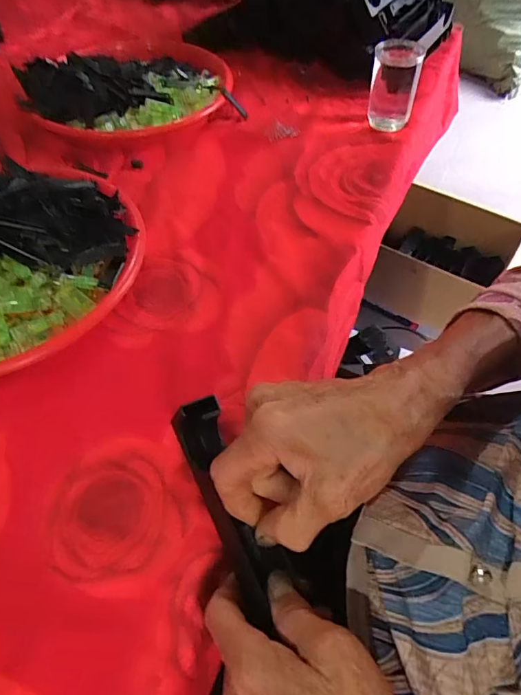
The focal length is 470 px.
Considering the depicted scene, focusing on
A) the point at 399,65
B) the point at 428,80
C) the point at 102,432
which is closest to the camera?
the point at 102,432

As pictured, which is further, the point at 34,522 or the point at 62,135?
the point at 62,135

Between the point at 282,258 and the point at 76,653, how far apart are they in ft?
1.047

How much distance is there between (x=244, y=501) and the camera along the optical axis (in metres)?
0.256

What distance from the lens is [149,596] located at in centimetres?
27.1

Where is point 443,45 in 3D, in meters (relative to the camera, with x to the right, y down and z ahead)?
(0.288, -0.475, 0.729)

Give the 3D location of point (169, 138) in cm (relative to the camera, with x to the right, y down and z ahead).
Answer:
(-10.0, -22.9, 51.2)

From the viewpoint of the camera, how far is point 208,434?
291mm

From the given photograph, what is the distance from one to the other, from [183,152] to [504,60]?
1997mm

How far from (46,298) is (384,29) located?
0.560 m

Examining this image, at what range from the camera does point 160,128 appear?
1.668ft

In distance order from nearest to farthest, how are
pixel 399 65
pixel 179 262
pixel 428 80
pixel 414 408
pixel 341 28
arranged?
pixel 414 408 → pixel 179 262 → pixel 399 65 → pixel 341 28 → pixel 428 80

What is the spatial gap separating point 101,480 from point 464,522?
0.219 meters

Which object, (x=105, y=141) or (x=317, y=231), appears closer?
(x=317, y=231)

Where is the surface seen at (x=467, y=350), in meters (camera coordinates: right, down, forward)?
(0.120, 0.002, 0.271)

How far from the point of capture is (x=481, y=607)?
0.235 m

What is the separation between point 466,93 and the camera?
1749 mm

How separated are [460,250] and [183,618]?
103.8 centimetres

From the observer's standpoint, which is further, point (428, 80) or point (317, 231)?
point (428, 80)

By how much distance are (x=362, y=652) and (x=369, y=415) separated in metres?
0.107

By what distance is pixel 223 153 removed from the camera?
521 millimetres

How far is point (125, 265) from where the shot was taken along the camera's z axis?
0.393 meters

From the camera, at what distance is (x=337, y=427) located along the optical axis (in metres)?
0.229
